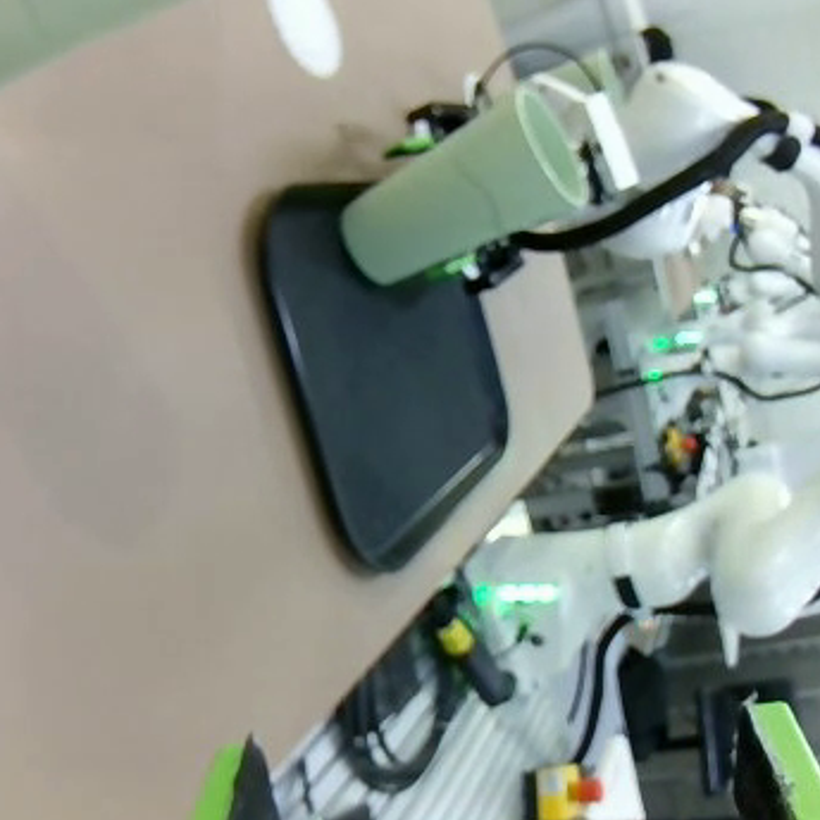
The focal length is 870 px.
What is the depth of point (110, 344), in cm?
38.7
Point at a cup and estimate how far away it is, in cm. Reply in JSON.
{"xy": [504, 177], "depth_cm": 54.2}
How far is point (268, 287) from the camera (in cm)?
50.7
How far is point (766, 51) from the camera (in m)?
3.991
